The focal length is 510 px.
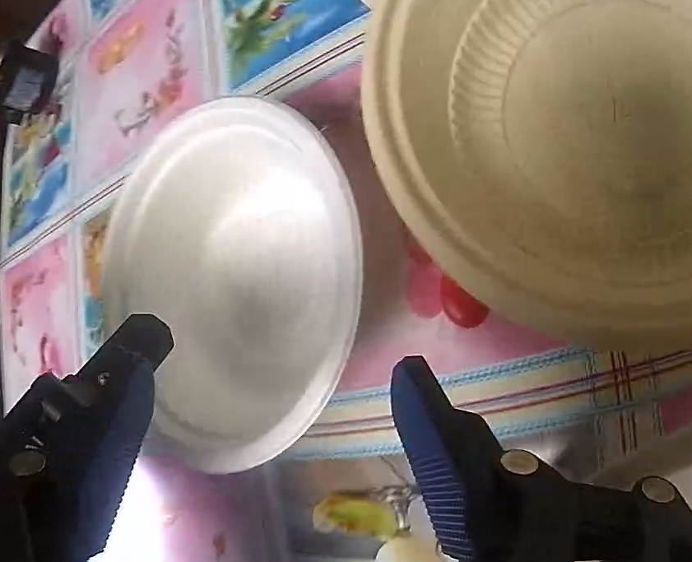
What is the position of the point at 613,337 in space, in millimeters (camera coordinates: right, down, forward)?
(58, 13, 98)

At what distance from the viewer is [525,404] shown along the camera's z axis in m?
0.15

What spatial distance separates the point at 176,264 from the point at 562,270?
15.6 centimetres

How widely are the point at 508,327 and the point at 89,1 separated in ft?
1.32

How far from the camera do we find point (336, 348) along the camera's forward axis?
0.14 meters

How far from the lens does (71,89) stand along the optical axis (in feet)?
1.10

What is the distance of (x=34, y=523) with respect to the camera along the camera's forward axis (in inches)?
2.54

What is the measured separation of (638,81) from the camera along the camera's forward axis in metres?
0.14

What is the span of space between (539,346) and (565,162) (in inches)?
2.27

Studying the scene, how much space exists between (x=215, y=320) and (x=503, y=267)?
139 mm

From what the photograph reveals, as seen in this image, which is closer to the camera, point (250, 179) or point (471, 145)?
point (471, 145)

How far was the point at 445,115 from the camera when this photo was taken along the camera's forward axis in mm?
149

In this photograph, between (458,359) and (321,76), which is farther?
(321,76)

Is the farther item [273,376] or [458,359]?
[273,376]

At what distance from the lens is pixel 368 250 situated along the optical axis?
184mm

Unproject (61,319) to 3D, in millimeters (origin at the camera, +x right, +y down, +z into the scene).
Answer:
(-190, 30, 303)

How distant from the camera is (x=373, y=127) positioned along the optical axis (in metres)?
0.13

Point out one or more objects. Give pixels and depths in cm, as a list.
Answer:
- white bowl (231, 283): 21.7 cm
- cream bowl (618, 94): 13.9 cm
